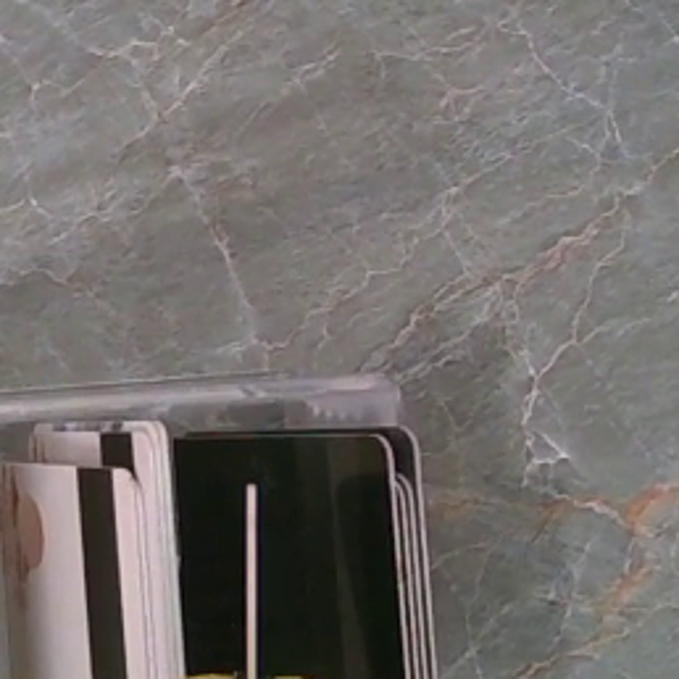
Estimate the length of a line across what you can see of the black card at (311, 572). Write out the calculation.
Real span ≈ 3.1 cm
Edges: (183, 579), (396, 568)
Span in pixels = √((396 − 183)² + (579 − 568)²) = 213 px
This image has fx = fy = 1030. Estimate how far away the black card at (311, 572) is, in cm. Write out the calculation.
Depth = focal length × real span ÷ span in pixels = 1030 × 3.1 ÷ 213 = 15.0 cm
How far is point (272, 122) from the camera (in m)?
0.204
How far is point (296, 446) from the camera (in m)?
0.147
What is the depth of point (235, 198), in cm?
20.5
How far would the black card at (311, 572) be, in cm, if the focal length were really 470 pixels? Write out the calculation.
Depth = focal length × real span ÷ span in pixels = 470 × 3.1 ÷ 213 = 6.8 cm
